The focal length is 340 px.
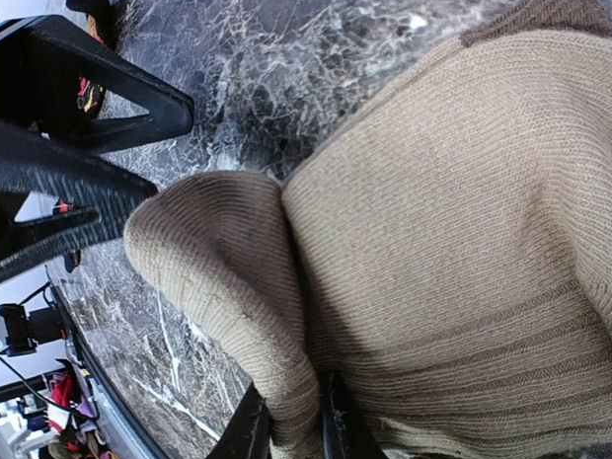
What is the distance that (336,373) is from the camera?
0.275ft

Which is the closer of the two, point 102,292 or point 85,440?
point 102,292

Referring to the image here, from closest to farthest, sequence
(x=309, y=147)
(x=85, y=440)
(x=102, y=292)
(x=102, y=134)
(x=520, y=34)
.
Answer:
(x=520, y=34) → (x=309, y=147) → (x=102, y=134) → (x=102, y=292) → (x=85, y=440)

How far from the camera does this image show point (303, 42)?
0.085m

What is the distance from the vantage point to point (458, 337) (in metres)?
0.061

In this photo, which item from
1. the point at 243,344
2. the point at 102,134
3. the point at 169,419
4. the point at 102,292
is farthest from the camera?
the point at 102,292

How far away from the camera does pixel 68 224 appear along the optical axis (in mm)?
82

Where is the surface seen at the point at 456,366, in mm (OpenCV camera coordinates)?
(32, 29, 63)

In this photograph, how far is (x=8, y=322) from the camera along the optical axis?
1.233ft

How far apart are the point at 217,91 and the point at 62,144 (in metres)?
0.059

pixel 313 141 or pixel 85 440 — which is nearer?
pixel 313 141

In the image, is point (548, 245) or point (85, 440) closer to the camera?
point (548, 245)

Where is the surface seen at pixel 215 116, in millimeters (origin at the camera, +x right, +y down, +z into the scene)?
(-32, -40, 114)

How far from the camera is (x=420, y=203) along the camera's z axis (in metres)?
0.062

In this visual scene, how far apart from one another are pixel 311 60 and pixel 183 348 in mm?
149

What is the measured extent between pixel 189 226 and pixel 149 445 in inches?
13.17

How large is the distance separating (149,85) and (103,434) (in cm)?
76.9

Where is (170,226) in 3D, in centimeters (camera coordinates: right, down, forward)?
(-2.9, -0.1, 6.9)

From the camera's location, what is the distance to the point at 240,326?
69 millimetres

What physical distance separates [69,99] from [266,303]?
121mm

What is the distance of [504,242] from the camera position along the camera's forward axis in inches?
2.10

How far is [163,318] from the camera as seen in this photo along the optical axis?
0.566 feet
